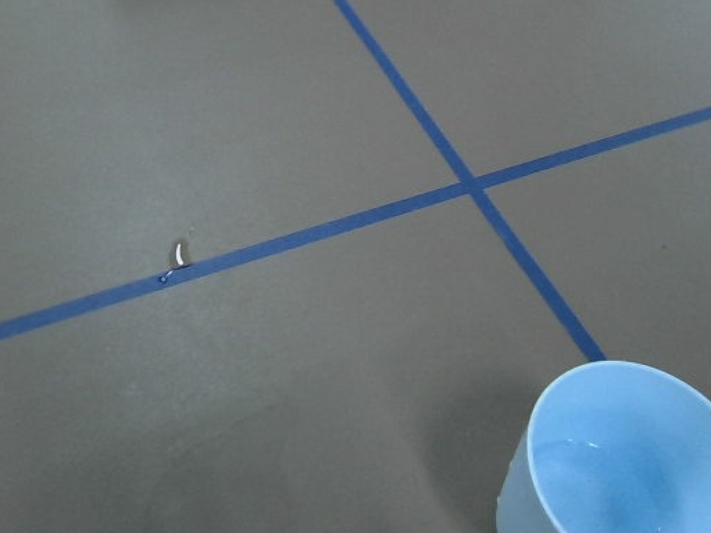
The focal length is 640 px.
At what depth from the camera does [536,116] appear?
446 millimetres

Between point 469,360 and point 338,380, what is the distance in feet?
0.223

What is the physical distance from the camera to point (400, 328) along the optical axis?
33.3 cm

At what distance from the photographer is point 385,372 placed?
316mm

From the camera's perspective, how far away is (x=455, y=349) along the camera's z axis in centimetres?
32.8

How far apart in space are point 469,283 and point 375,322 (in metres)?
0.060

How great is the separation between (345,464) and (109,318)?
140 millimetres

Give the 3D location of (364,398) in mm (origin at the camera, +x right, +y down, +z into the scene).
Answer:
(4, 64, 307)

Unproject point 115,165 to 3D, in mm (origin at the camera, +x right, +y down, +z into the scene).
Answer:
(-148, -62, 387)

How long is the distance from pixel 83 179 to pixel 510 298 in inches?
10.20

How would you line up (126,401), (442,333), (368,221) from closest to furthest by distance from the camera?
1. (126,401)
2. (442,333)
3. (368,221)

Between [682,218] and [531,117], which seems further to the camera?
[531,117]

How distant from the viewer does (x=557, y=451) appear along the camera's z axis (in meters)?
0.289

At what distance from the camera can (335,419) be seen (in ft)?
0.982

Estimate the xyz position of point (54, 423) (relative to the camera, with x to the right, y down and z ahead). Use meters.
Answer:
(-0.137, 0.071, 0.287)

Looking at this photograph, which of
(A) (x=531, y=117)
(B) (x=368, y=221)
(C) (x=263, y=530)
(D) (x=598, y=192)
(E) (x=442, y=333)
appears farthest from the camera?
(A) (x=531, y=117)

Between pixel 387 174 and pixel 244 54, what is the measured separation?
155mm

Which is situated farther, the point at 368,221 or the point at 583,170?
the point at 583,170

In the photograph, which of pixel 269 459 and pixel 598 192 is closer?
pixel 269 459

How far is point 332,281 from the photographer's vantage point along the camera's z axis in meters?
0.347

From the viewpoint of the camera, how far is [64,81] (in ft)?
1.415

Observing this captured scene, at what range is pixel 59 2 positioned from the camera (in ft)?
1.600

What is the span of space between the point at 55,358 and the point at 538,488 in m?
0.228
